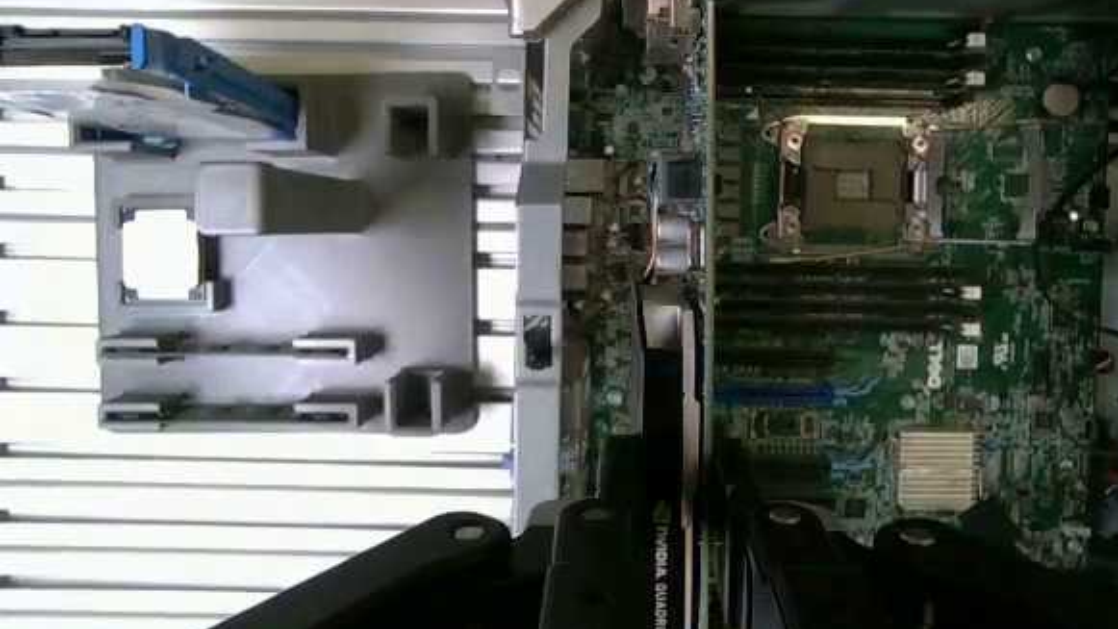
Sweeping sideways from the photo's centre, which direction gets you to the CPU socket before you hit the edge, left or right?
Right
Would a gripper entering from the left border of the photo reach the CPU socket sooner than one entering from the right border?
No
